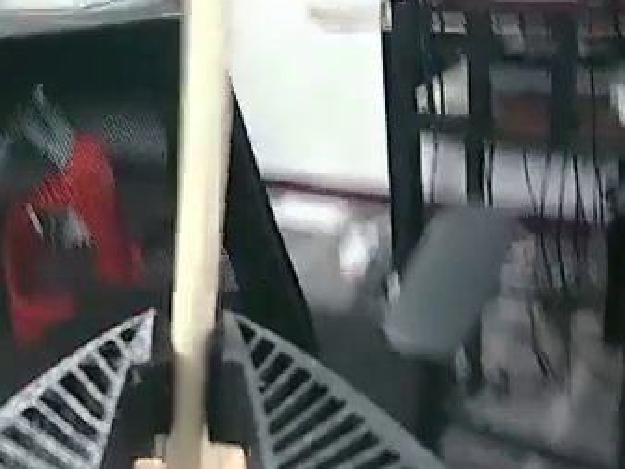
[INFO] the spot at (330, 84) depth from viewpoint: 225 centimeters
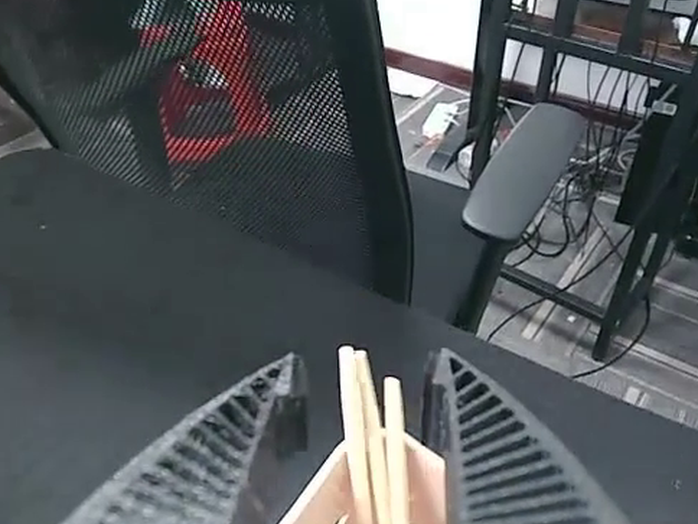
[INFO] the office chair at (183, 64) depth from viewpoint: 43 centimeters
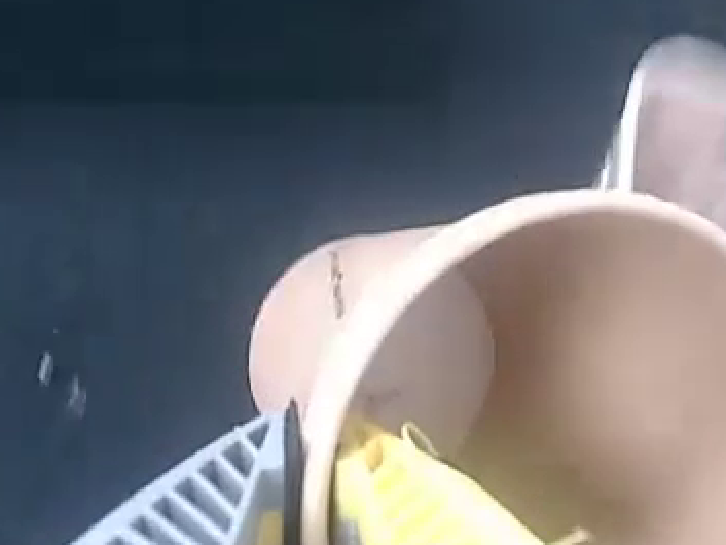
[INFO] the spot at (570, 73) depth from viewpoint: 45 centimeters
